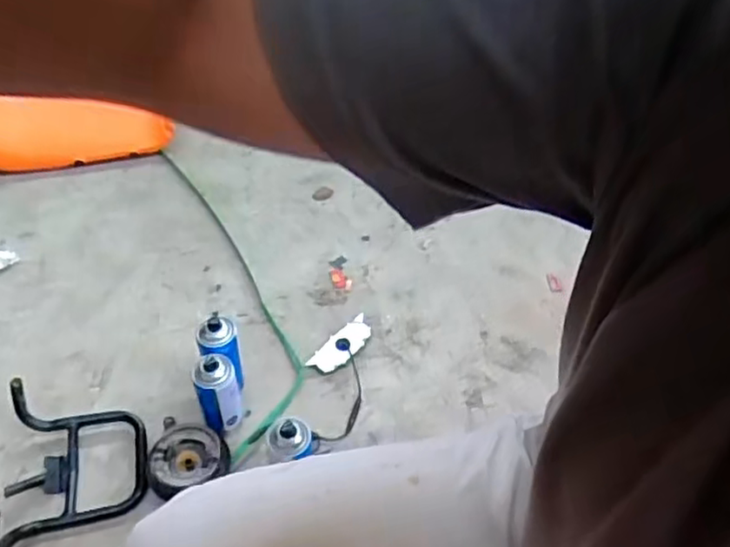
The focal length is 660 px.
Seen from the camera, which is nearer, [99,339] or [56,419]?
[56,419]

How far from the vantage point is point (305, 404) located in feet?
3.65

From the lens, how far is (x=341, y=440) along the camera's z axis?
3.570ft

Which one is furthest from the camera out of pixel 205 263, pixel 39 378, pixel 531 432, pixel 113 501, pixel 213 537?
pixel 205 263

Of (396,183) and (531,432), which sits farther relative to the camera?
(531,432)

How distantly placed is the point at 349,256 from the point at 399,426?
0.36 m

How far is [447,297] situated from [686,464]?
1.04 m

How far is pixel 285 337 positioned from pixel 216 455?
24.8cm

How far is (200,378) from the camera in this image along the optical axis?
974mm

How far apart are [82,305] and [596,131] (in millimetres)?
1116

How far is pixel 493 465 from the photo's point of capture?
519 millimetres

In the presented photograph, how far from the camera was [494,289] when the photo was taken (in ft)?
4.21

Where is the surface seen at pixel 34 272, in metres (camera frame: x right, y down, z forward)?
(-0.600, -0.002, 1.192)

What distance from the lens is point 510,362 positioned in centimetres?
118.7

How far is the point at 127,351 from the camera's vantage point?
3.723 ft

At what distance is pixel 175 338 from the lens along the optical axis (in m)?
1.18

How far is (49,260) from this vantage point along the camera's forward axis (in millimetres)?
1204

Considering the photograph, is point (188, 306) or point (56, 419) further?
point (188, 306)

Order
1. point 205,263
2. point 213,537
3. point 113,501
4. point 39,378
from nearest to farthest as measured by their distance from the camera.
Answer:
1. point 213,537
2. point 113,501
3. point 39,378
4. point 205,263

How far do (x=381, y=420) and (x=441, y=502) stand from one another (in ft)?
2.04

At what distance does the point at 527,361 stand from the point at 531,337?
5.0 centimetres

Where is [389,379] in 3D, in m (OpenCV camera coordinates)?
(0.043, 0.187, 1.154)

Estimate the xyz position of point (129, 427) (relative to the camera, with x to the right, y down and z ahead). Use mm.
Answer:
(-376, 247, 1052)
